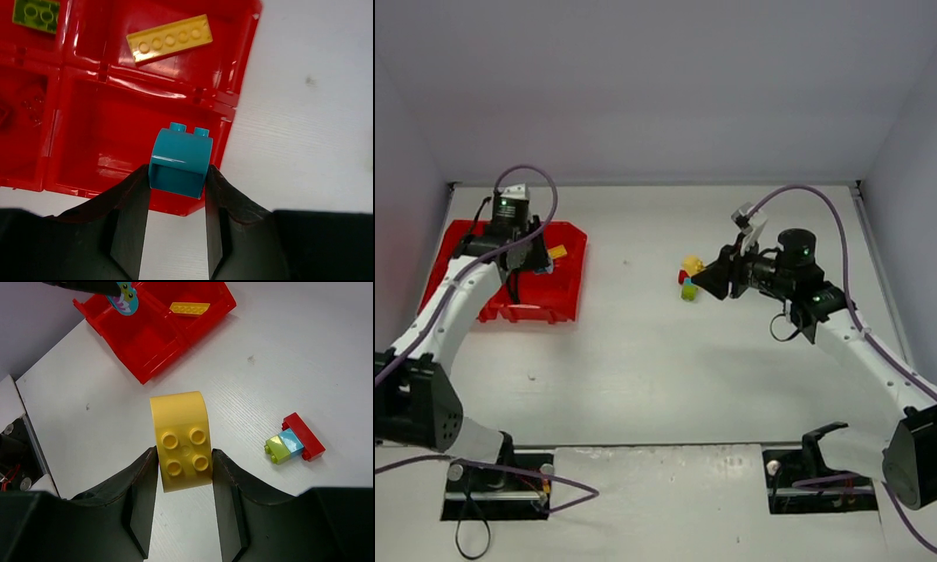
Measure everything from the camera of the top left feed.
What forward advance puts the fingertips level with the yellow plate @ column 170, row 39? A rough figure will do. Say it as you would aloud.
one hundred seventy-eight millimetres
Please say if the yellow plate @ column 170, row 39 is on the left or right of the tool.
left
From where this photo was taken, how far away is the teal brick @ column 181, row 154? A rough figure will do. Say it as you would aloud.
one hundred thirty-three millimetres
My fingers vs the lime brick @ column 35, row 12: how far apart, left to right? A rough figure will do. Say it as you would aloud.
left one hundred fifty millimetres
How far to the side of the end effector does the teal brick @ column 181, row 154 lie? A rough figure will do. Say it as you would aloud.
right four millimetres
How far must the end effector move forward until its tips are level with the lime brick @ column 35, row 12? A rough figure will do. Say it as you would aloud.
one hundred seventy-two millimetres
